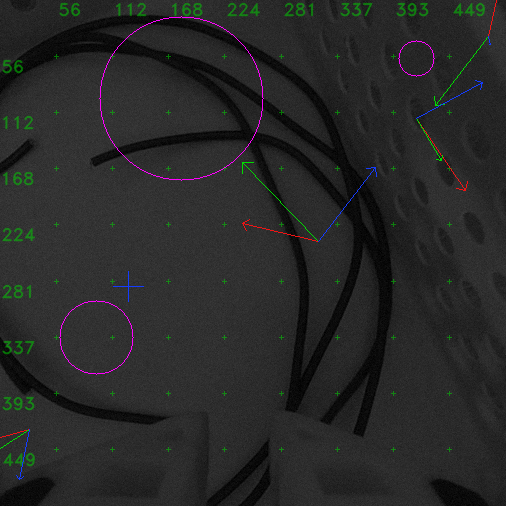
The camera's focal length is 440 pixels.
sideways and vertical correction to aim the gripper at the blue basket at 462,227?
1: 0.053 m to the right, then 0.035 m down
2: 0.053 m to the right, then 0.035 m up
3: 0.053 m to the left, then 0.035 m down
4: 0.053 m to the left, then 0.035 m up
2: 0.053 m to the right, then 0.035 m up
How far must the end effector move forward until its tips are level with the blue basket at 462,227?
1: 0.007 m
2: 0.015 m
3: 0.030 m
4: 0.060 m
3: 0.030 m
